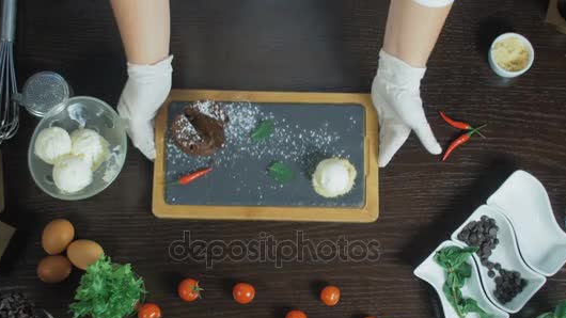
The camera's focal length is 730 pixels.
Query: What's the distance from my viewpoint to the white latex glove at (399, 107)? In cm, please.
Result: Approximately 105.0 cm.
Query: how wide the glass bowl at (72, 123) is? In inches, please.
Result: The glass bowl at (72, 123): about 6.2 in.
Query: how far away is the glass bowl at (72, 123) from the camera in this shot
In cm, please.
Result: Depth: 108.1 cm.
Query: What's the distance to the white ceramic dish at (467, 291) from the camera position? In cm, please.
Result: About 105.1 cm.
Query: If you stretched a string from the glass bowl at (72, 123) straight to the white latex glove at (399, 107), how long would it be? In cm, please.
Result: Looks like 48.2 cm.
